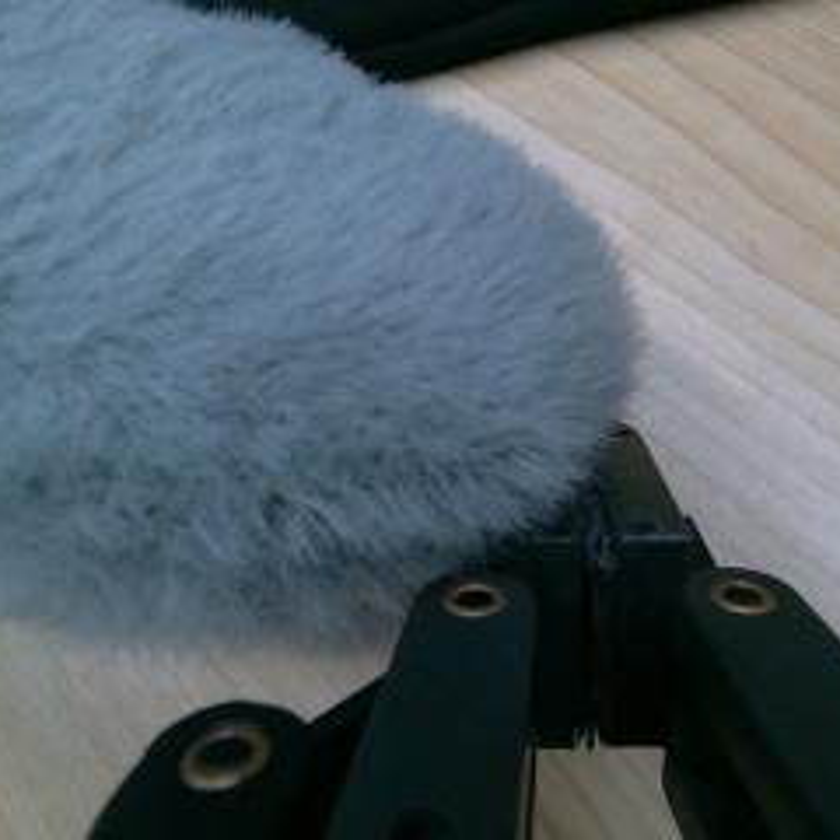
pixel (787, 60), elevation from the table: 0mm
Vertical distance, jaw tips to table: 15mm
